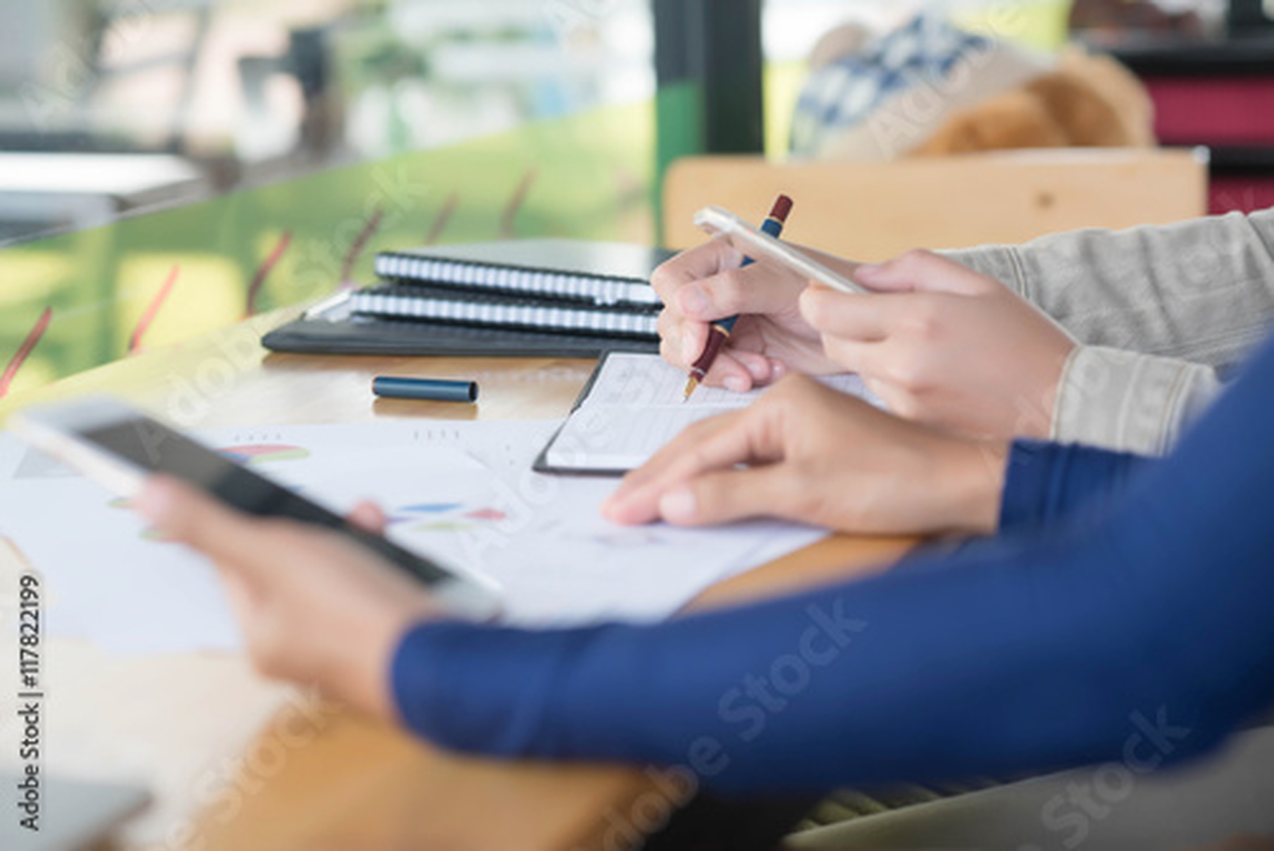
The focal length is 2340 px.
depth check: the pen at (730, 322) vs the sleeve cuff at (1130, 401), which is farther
The pen

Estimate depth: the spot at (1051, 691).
83 cm

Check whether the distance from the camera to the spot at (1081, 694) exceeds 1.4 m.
No

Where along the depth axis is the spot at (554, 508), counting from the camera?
103 cm

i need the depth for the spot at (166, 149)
180 cm

